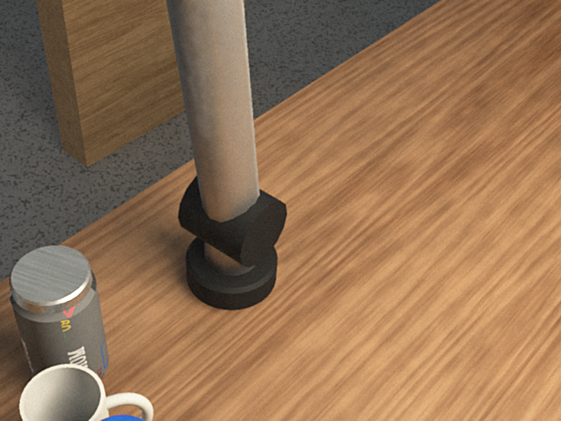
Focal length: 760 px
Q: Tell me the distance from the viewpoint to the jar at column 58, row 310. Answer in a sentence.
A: I'd estimate 61.7 centimeters.
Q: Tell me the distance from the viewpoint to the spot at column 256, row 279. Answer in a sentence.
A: I'd estimate 77.7 centimeters.
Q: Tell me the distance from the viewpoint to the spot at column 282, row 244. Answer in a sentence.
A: I'd estimate 86.2 centimeters.
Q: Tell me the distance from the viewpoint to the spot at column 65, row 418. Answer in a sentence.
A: I'd estimate 66.9 centimeters.
